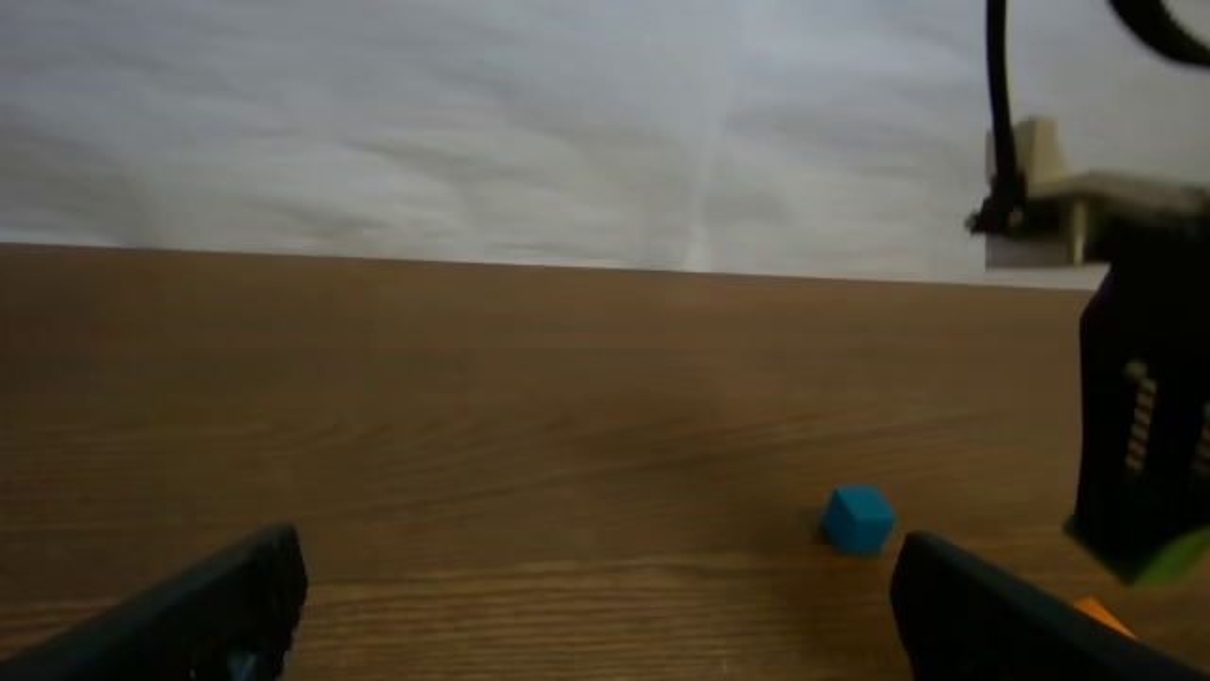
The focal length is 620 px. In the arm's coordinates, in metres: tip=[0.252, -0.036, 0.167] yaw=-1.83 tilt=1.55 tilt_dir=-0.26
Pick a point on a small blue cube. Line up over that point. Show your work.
Small blue cube: at (859, 517)
Spot straight below the gripper: below the picture
Error right in the picture ≈ 0.156 m
Error up in the picture ≈ 0.192 m
Picture right, in the arm's axes = (cos(yaw), sin(yaw)) = (cos(-1.83), sin(-1.83)) = (-0.256, -0.967)
Picture up, in the arm's axes = (-sin(yaw), cos(yaw)) = (0.967, -0.256)
Move = error right × picture right + error up × picture up = 0.156 × (-0.256, -0.967) + 0.192 × (0.967, -0.256) = (0.146, -0.200) m
Target = tip + move = (0.252, -0.036) + (0.146, -0.200) = (0.398, -0.236) m
Length of the move = √(0.146² + (-0.200)²) = 0.248 m
Lined up before the move (within 0.02 m)? 0.248 ≥ 0.02, so no
